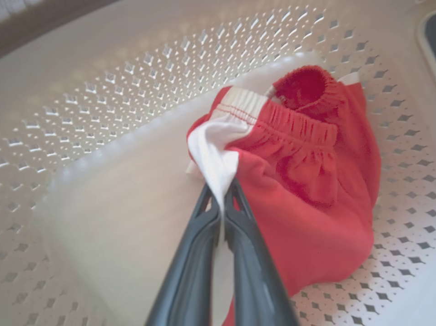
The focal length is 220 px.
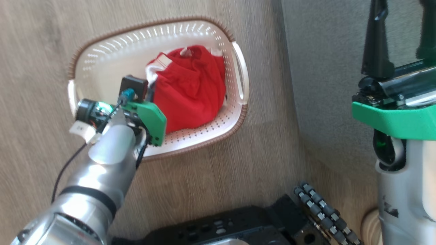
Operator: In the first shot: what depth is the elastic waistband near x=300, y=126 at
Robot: 0.124 m
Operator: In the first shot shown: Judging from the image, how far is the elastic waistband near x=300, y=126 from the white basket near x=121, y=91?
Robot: 0.115 m
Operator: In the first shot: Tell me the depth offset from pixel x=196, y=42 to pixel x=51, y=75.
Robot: -0.029 m
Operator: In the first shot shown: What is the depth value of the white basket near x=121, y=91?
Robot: 0.145 m
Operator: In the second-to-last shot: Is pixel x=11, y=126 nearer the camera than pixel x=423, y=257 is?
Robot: yes
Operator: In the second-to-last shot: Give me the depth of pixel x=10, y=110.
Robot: 0.106 m
